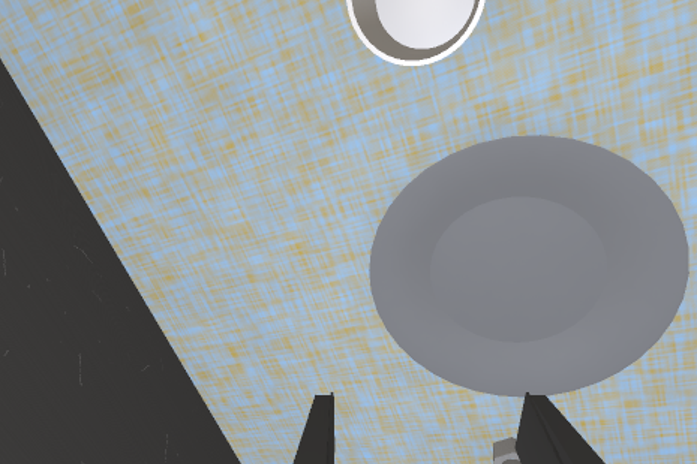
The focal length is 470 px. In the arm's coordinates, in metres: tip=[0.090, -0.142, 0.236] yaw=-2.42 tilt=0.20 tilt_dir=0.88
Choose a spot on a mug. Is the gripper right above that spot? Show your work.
Mug: pixel (415, 2)
Going straight down, the gripper lands at: (448, 124)
Gap right in the picture: about -0.032 m
Gap up in the picture: about 0.089 m
Picture right, in the arm's axes = (cos(yaw), sin(yaw)) = (cos(-2.42), sin(-2.42)) = (-0.751, -0.661)
Picture up, in the arm's axes = (-sin(yaw), cos(yaw)) = (0.661, -0.751)
Move = gap right * picture right + gap up * picture up = -0.032 * (-0.751, -0.661) + 0.089 * (0.661, -0.751) = (0.083, -0.046) m
New position = tip + move = (0.090, -0.142) + (0.083, -0.046) = (0.173, -0.188) m
Length of the move = sqrt(0.083^2 + (-0.046)^2) = 0.095 m
Lined up (within 0.02 m)? 0.095 >= 0.02, so no
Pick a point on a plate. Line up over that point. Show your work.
Plate: pixel (529, 265)
Going straight down, the gripper lands at: (448, 124)
Gap right in the picture: about 0.082 m
Gap up in the picture: about -0.120 m
Picture right, in the arm's axes = (cos(yaw), sin(yaw)) = (cos(-2.42), sin(-2.42)) = (-0.751, -0.661)
Picture up, in the arm's axes = (-sin(yaw), cos(yaw)) = (0.661, -0.751)
Move = gap right * picture right + gap up * picture up = 0.082 * (-0.751, -0.661) + (-0.120) * (0.661, -0.751) = (-0.141, 0.036) m
New position = tip + move = (0.090, -0.142) + (-0.141, 0.036) = (-0.051, -0.106) m
Length of the move = sqrt((-0.141)^2 + 0.036^2) = 0.146 m
Already lined up (within 0.02 m)? 0.146 >= 0.02, so no
